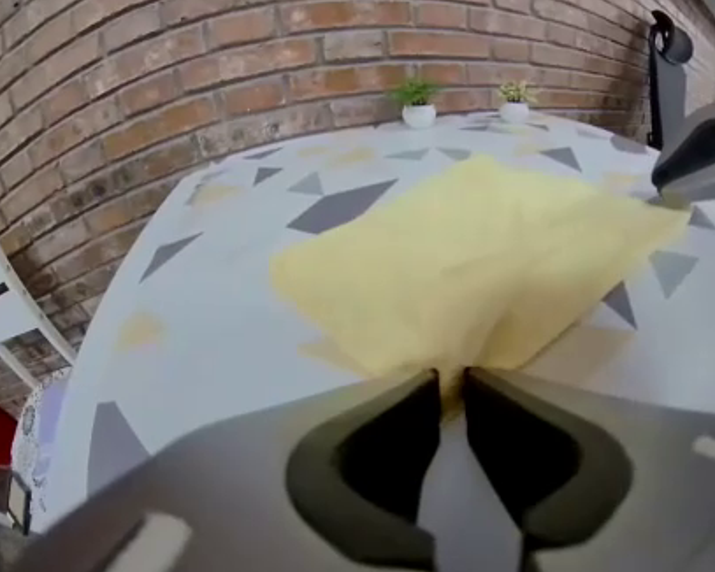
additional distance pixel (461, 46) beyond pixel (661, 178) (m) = 0.252
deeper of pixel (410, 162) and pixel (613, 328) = pixel (410, 162)
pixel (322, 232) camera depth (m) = 0.224
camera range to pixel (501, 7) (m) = 0.308
